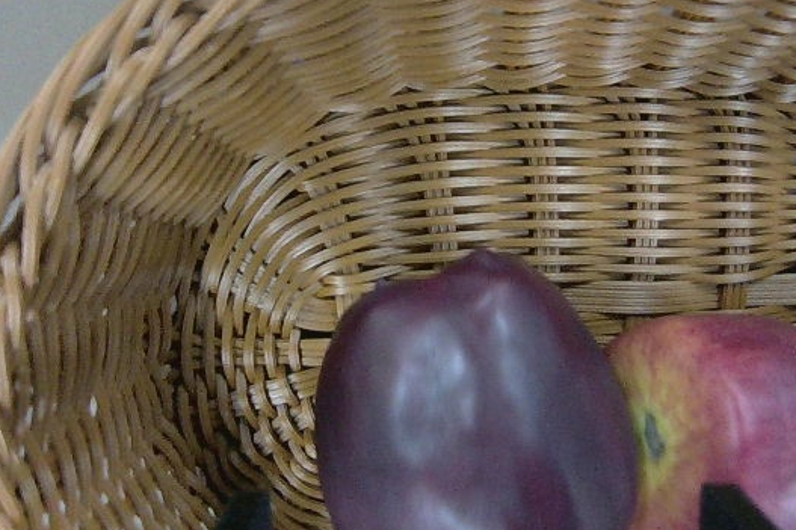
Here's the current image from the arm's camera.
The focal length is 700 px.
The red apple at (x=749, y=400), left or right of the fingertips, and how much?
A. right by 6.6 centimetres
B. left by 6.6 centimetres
A
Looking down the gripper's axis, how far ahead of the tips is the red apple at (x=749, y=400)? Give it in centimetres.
1.2 centimetres
